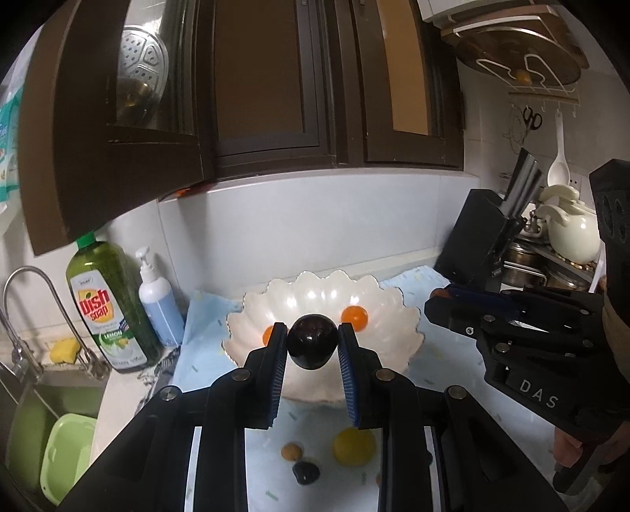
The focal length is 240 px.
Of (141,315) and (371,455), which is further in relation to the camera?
(141,315)

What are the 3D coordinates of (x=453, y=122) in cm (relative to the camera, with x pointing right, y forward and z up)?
(40.0, 50.9, 41.2)

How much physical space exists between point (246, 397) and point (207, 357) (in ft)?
1.12

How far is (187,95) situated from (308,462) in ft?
1.61

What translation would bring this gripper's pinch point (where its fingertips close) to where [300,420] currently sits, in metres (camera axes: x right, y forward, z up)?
(-0.014, 0.127, -0.154)

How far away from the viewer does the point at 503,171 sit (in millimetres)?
485

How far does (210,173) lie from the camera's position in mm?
355

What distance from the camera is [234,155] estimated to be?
47.0cm

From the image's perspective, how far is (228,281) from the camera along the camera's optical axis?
43.3cm

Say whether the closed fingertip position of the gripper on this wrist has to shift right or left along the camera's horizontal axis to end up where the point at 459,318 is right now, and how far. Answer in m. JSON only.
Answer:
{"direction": "right", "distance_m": 0.086}

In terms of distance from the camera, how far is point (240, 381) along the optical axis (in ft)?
0.24

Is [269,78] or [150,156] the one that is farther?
[269,78]

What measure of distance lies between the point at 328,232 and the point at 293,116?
291 mm

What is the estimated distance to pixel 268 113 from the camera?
45.7cm

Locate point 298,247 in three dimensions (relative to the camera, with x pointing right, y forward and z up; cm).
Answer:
(-2.6, 45.1, 3.8)

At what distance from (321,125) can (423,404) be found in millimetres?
576

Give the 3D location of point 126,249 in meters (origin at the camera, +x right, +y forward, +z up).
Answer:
(-0.329, 0.336, 0.032)

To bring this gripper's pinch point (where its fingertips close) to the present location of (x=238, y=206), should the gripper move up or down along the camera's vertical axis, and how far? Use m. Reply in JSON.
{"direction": "up", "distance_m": 0.136}

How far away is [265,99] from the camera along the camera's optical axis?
0.44 m

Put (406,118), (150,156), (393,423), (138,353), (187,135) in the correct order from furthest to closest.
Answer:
(406,118) → (138,353) → (187,135) → (150,156) → (393,423)

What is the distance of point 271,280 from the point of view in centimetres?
46.1

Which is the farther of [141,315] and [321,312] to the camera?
[321,312]

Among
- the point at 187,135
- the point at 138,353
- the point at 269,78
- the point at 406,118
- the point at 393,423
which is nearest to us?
the point at 393,423

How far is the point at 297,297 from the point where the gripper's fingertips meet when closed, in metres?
0.32

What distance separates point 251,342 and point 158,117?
1.254ft

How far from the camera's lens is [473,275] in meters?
0.43

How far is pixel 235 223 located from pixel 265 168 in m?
0.16
